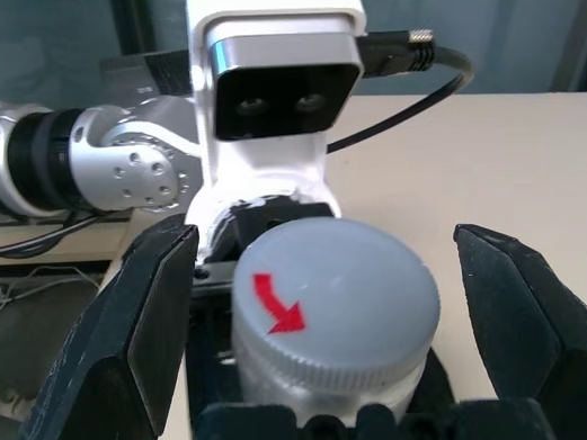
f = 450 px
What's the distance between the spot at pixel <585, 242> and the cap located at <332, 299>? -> 41.2cm
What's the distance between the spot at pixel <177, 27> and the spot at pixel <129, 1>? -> 11.1cm
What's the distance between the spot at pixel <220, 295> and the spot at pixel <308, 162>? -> 6.8cm
